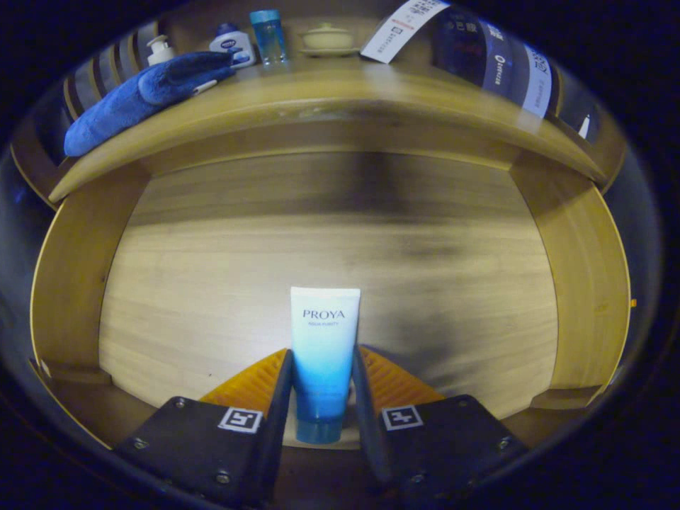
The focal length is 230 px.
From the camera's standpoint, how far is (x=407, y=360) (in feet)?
0.474

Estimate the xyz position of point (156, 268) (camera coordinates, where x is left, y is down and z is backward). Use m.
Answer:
(0.186, 0.013, -0.182)

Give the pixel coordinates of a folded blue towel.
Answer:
[142, 100]

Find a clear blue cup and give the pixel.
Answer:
[269, 35]

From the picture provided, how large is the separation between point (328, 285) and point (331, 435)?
0.126m

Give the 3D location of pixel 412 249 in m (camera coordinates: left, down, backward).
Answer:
(-0.061, -0.005, -0.187)

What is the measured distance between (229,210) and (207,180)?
0.240 feet

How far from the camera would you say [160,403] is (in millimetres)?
117

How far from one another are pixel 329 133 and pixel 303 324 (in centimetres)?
21.2

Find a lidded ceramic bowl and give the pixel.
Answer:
(327,38)

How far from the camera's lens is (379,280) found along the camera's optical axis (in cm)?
17.5

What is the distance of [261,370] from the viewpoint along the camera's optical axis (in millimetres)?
109

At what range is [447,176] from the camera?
0.228 m

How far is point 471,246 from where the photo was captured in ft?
0.615

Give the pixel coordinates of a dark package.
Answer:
(496,64)

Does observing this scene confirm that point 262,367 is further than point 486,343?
No

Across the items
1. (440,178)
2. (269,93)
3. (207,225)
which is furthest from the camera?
(440,178)

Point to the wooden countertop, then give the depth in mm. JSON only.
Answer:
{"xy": [363, 100], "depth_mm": 86}

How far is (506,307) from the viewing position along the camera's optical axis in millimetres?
158

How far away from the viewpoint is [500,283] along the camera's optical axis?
169mm

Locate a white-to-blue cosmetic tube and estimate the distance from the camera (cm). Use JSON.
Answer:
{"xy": [323, 340], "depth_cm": 12.6}

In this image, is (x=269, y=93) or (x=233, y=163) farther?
(x=233, y=163)

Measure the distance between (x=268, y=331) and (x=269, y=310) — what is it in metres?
0.019
